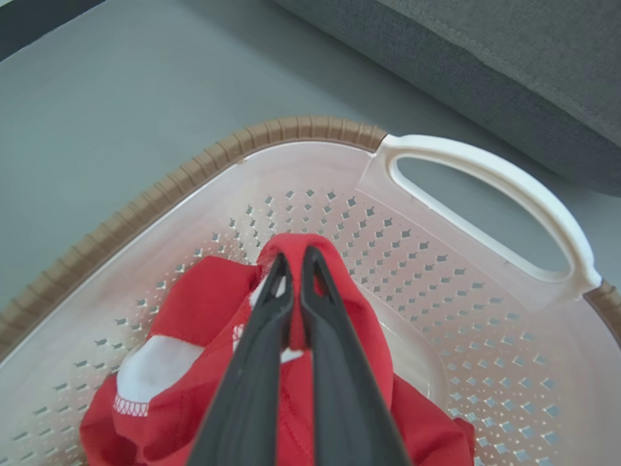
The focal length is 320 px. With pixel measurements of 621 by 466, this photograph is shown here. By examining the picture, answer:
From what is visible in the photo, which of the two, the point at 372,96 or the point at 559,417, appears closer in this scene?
the point at 559,417

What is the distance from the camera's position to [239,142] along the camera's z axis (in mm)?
153

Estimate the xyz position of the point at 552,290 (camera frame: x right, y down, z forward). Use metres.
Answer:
(0.124, 0.030, 0.160)

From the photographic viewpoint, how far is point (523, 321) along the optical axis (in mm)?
178

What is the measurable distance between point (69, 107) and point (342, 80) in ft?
0.994

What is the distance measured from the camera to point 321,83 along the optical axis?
37.5 cm

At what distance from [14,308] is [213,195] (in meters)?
0.093

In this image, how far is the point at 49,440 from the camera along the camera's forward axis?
0.463 feet

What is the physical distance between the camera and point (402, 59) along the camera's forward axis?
1.015ft

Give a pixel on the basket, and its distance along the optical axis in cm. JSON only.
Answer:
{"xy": [138, 213], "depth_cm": 13.1}

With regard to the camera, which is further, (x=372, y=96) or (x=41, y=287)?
(x=372, y=96)

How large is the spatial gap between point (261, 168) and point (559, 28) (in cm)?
22.4

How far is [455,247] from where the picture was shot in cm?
18.3

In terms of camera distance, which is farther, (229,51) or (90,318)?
(229,51)

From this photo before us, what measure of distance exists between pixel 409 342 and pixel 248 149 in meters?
0.201

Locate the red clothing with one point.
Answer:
(369, 324)

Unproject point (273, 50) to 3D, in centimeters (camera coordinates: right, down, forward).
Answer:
(-4.4, -22.2, 38.5)

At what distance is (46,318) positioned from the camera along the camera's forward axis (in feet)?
0.375

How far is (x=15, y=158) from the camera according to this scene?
0.935ft
